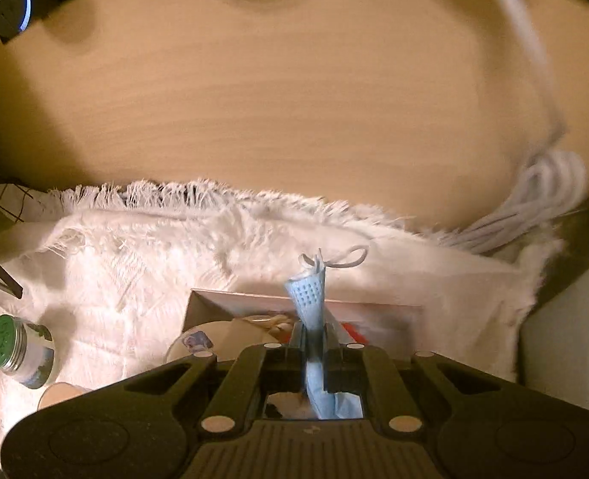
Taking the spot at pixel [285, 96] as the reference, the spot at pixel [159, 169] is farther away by 76 mm.
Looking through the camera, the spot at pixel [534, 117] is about 167 mm away.
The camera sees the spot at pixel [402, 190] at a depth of 257 mm.
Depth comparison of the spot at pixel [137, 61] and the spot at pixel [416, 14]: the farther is the spot at pixel [137, 61].
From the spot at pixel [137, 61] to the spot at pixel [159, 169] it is 115 mm.
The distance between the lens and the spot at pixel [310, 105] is 208 mm.
